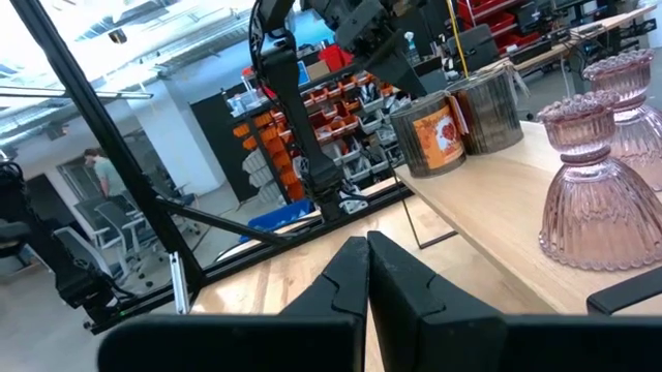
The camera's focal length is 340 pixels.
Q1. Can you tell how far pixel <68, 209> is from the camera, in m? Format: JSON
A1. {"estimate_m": 4.42}

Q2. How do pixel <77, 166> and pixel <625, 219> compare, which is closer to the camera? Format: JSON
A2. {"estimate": "pixel <625, 219>"}

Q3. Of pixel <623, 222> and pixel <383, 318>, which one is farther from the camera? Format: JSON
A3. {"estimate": "pixel <623, 222>"}

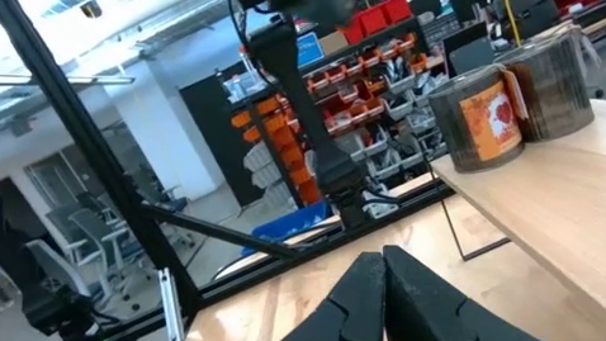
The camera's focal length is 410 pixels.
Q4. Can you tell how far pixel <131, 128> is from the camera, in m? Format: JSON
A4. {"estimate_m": 5.06}

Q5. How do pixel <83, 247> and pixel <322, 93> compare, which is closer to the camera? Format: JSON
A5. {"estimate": "pixel <322, 93>"}

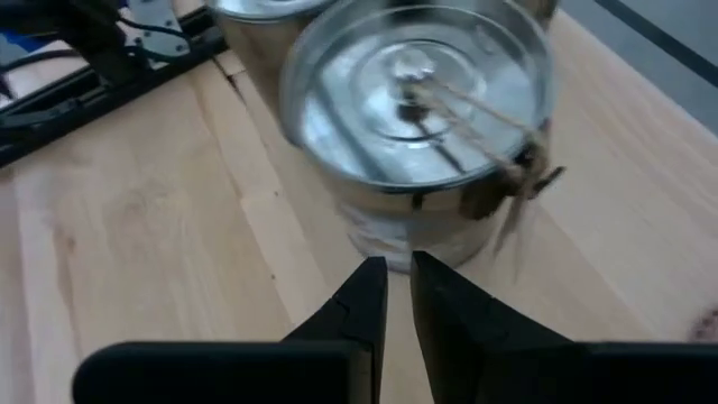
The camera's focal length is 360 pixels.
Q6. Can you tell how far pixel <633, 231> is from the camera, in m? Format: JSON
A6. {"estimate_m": 0.16}

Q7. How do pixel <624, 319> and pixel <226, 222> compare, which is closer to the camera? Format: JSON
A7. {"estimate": "pixel <624, 319>"}

